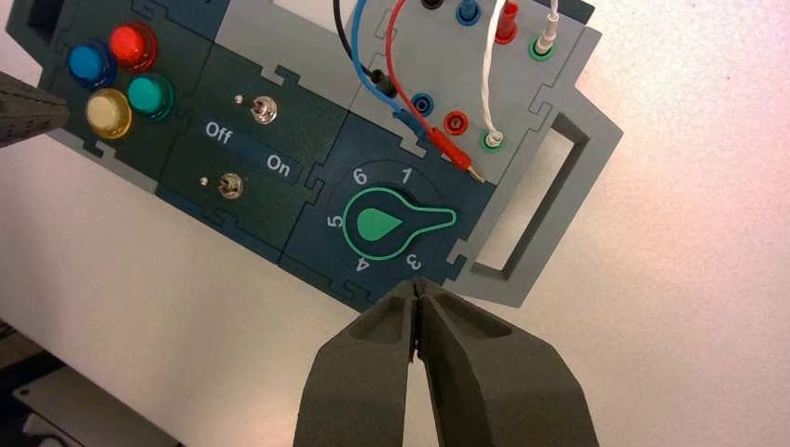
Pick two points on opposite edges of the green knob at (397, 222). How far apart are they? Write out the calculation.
Actual span ≈ 3.6 cm
Endpoints: (385, 259), (406, 199)
Span in pixels = sqrt((406 - 385)^2 + (259 - 199)^2) = 64 px
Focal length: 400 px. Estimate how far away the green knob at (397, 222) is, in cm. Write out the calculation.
Depth = focal length * actual span / span in pixels = 400 * 3.6 / 64 = 22.5 cm
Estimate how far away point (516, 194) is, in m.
0.305
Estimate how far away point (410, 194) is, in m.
0.234
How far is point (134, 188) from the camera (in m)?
0.354
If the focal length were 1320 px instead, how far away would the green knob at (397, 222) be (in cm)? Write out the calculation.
Depth = focal length * actual span / span in pixels = 1320 * 3.6 / 64 = 74.2 cm
